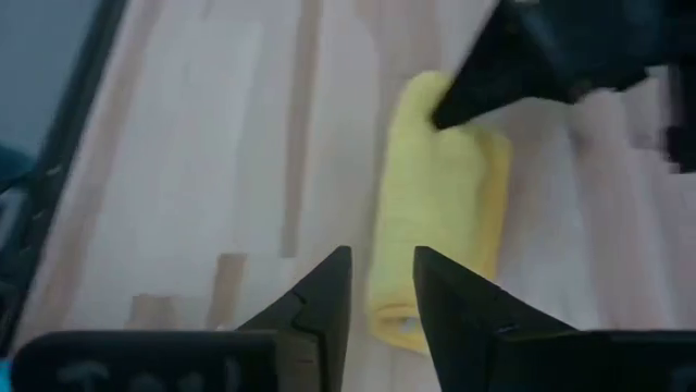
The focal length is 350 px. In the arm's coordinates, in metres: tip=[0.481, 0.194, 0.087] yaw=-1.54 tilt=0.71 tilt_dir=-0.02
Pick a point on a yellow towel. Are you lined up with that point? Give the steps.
Yellow towel: at (443, 192)
Spot straight below the gripper: (356, 289)
Gap right in the image: about 0.052 m
Gap up in the image: about 0.056 m
Image right, in the arm's axes = (cos(yaw), sin(yaw)) = (cos(-1.54), sin(-1.54)) = (0.031, -1.000)
Image up, in the arm's axes = (-sin(yaw), cos(yaw)) = (1.000, 0.031)
Move = gap right * image right + gap up * image up = 0.052 * (0.031, -1.000) + 0.056 * (1.000, 0.031) = (0.058, -0.050) m
Target = tip + move = (0.481, 0.194) + (0.058, -0.050) = (0.539, 0.144) m
Length of the move = sqrt(0.058^2 + (-0.050)^2) = 0.077 m
Lined up (within 0.02 m)? 0.077 >= 0.02, so no
